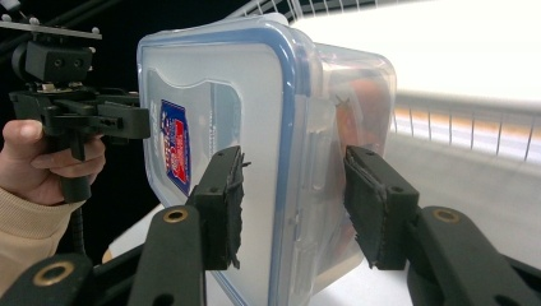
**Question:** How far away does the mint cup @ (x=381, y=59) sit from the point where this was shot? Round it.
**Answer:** I can't see the mint cup here.

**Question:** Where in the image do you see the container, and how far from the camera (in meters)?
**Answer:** (x=218, y=128), 0.14 meters

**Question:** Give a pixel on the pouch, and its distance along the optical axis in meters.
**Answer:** I don't see the pouch anywhere in the frame.

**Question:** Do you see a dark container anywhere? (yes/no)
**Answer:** no

